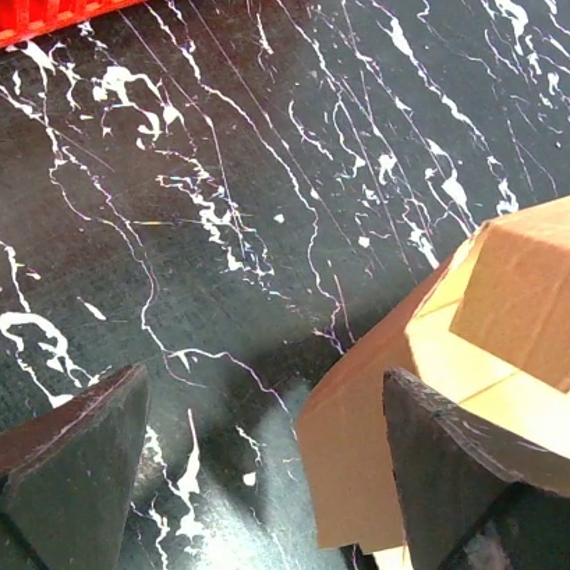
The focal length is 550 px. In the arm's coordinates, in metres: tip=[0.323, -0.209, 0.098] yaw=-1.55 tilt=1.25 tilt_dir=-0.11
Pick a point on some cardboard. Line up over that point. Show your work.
Cardboard: at (507, 330)
Going straight down, the gripper lands at: (186, 427)
Error right in the picture ≈ 0.076 m
Error up in the picture ≈ 0.020 m
Picture right, in the arm's axes = (cos(yaw), sin(yaw)) = (cos(-1.55), sin(-1.55)) = (0.021, -1.000)
Picture up, in the arm's axes = (-sin(yaw), cos(yaw)) = (1.000, 0.021)
Move = error right * picture right + error up * picture up = 0.076 * (0.021, -1.000) + 0.020 * (1.000, 0.021) = (0.022, -0.076) m
Target = tip + move = (0.323, -0.209) + (0.022, -0.076) = (0.345, -0.285) m
Distance to move = sqrt(0.022^2 + (-0.076)^2) = 0.079 m
Lined up already (within 0.02 m)? 0.079 >= 0.02, so no
